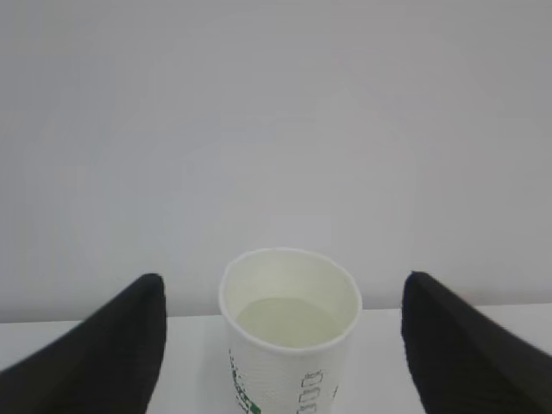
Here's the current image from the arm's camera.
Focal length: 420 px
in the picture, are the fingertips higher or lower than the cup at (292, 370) Higher
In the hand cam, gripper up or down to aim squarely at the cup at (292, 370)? Down
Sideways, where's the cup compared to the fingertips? Right 0.6 cm
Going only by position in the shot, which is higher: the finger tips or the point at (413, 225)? The point at (413, 225)
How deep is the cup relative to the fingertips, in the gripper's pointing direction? 6.7 cm
